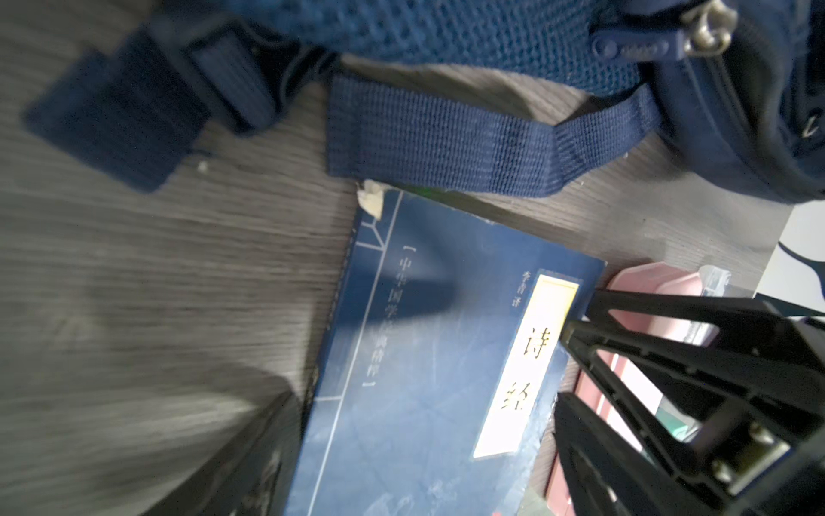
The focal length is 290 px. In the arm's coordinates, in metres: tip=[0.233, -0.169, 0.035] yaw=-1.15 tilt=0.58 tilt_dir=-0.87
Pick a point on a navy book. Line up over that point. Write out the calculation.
Navy book: pixel (442, 357)
Spot straight below the gripper: (402, 389)
Gap right in the image ~ 0.017 m
Gap up in the image ~ 0.007 m
Image right, in the arm's axes = (cos(yaw), sin(yaw)) = (cos(-1.15), sin(-1.15)) = (0.408, -0.913)
Image up, in the arm's axes = (-sin(yaw), cos(yaw)) = (0.913, 0.408)
Move = gap right * image right + gap up * image up = 0.017 * (0.408, -0.913) + 0.007 * (0.913, 0.408) = (0.013, -0.013) m
Goal = tip + move = (0.233, -0.169) + (0.013, -0.013) = (0.246, -0.182) m
Distance to move = sqrt(0.013**2 + (-0.013)**2) = 0.018 m
Lined up before moving (within 0.02 m)? 0.018 < 0.02, so yes
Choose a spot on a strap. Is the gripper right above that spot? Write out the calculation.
Strap: pixel (402, 136)
Spot straight below the gripper: (402, 389)
Gap right in the image ~ 0.004 m
Gap up in the image ~ 0.080 m
Image right, in the arm's axes = (cos(yaw), sin(yaw)) = (cos(-1.15), sin(-1.15)) = (0.408, -0.913)
Image up, in the arm's axes = (-sin(yaw), cos(yaw)) = (0.913, 0.408)
Move = gap right * image right + gap up * image up = 0.004 * (0.408, -0.913) + 0.080 * (0.913, 0.408) = (0.075, 0.029) m
Goal = tip + move = (0.233, -0.169) + (0.075, 0.029) = (0.308, -0.140) m
Distance to move = sqrt(0.075**2 + 0.029**2) = 0.080 m
Lined up (within 0.02 m)? 0.080 >= 0.02, so no
